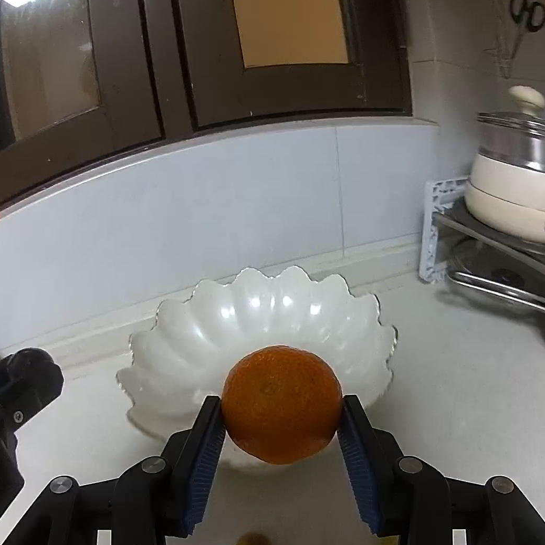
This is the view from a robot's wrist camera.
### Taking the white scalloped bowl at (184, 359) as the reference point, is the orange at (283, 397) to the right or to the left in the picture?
right

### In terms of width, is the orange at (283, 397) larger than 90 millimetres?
no

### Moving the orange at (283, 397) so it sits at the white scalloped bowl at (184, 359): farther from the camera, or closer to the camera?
farther

